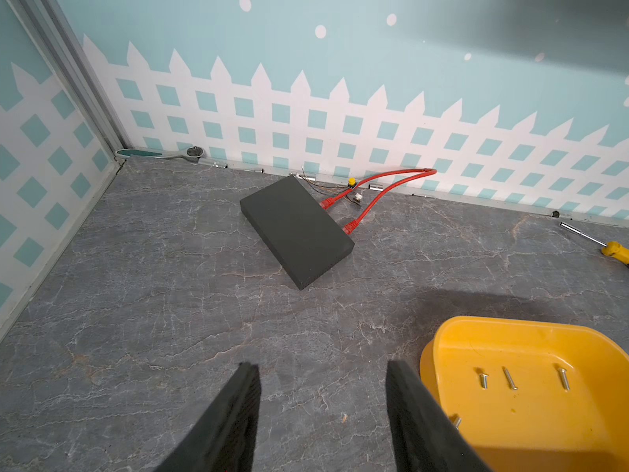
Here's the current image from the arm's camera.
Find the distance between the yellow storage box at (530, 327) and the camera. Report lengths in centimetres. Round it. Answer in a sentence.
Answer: The range from the camera to the yellow storage box at (530, 327) is 31 cm.
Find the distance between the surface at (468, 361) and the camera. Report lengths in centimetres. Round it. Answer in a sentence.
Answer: The range from the camera to the surface at (468, 361) is 34 cm.
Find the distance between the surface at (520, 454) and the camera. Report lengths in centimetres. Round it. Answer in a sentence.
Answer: The range from the camera to the surface at (520, 454) is 29 cm.
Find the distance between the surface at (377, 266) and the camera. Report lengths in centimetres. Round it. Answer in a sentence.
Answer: The range from the camera to the surface at (377, 266) is 40 cm.
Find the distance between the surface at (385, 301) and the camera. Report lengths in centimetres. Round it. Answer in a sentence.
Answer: The range from the camera to the surface at (385, 301) is 37 cm.
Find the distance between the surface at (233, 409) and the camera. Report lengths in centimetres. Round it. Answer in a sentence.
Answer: The range from the camera to the surface at (233, 409) is 7 cm.
